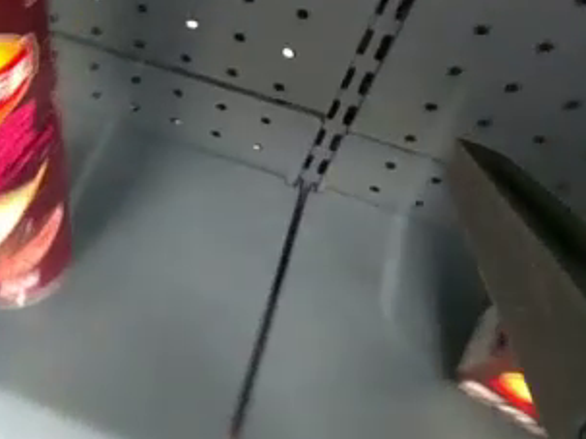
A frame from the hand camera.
the spot at (126, 45) further from lens than the spot at (364, 242)
Answer in JSON.
=> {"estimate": false}
What's the camera's distance to the spot at (298, 182) in inches? Answer in JSON.
=> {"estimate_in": 15.9}
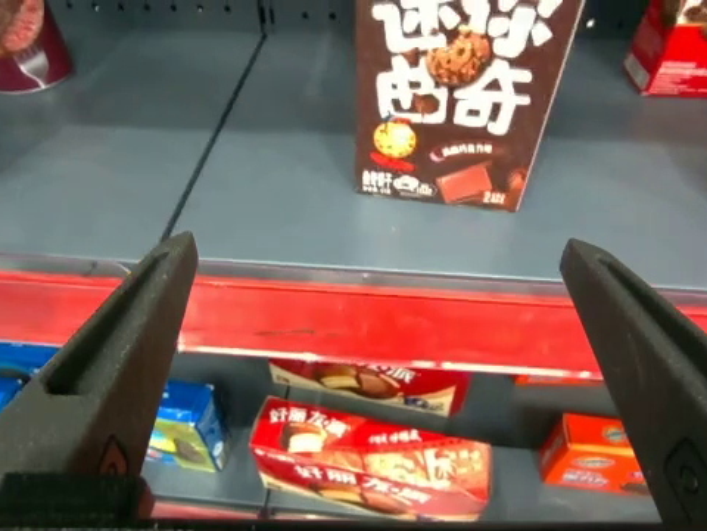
the spot at (239, 483) further from lens than the spot at (694, 254)
Answer in JSON.
=> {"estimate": true}
What's the camera's distance to the spot at (495, 177) in inches? Answer in JSON.
=> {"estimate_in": 9.9}
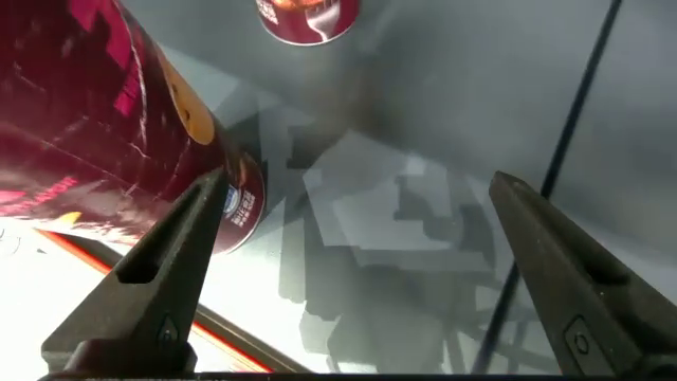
the spot at (587, 98) further from lens than the spot at (90, 195)
Answer in JSON.
=> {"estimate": true}
What's the camera's distance to the spot at (468, 142) in inches? Answer in JSON.
=> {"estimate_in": 8.0}
